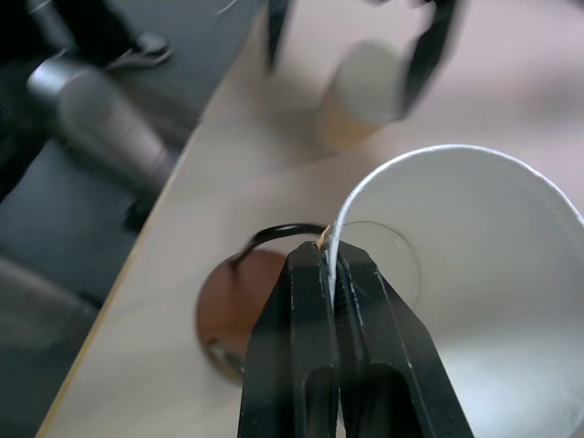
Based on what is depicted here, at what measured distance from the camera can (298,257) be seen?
78mm

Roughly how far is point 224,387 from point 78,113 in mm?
340

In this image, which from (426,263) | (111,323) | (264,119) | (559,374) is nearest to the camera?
(559,374)

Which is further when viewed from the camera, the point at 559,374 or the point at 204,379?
the point at 204,379

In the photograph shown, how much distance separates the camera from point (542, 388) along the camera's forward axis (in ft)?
0.31

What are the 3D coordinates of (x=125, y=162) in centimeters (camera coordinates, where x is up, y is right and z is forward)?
(7.8, -22.4, 49.6)

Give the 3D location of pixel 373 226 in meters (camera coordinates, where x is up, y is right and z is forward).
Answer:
(-0.003, 0.034, 0.141)

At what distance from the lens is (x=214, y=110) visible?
0.33 metres

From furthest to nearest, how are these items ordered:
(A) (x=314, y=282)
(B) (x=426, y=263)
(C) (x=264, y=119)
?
(C) (x=264, y=119) > (B) (x=426, y=263) > (A) (x=314, y=282)

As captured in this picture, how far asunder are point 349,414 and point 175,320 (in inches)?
9.24

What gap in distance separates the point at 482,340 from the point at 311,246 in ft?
0.24

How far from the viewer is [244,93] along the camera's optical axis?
1.135 feet

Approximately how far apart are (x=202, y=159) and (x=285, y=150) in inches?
3.07

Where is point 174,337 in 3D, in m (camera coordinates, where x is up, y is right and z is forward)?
(-0.089, -0.085, 0.270)

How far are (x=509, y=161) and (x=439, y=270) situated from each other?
0.07 meters

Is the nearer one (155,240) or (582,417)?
(582,417)

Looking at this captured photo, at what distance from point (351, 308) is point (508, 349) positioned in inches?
2.86

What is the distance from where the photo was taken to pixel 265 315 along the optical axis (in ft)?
0.22

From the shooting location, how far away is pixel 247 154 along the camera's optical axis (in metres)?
0.33

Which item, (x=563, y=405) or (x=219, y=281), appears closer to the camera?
(x=563, y=405)

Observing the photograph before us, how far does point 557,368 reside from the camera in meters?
0.09

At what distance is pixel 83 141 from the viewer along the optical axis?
0.43 m

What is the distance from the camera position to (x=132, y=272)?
276 millimetres
